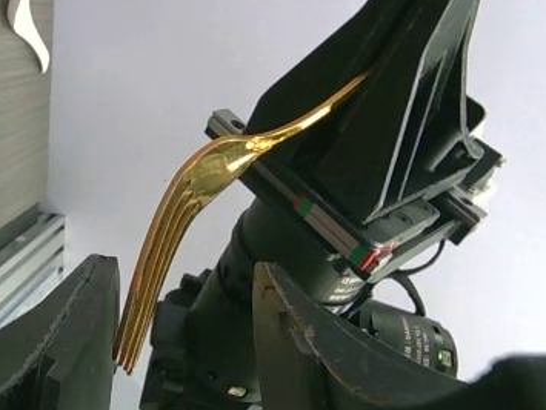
Which is farther out, the spot at <337, 125> or the spot at <137, 214>?
=> The spot at <137, 214>.
whats closer to the camera the spot at <289, 352> or the spot at <480, 51>
=> The spot at <289, 352>.
How far is the spot at <337, 125> away from the spot at <480, 51> (cm)?
=> 53.8 cm.
Determine the additional camera distance of the spot at <526, 251> over the spot at <339, 289>. Use cm.
=> 49.1 cm.
What is the direct line distance between the spot at <289, 352> and the spot at <526, 251> (cm)?
=> 70.2 cm.
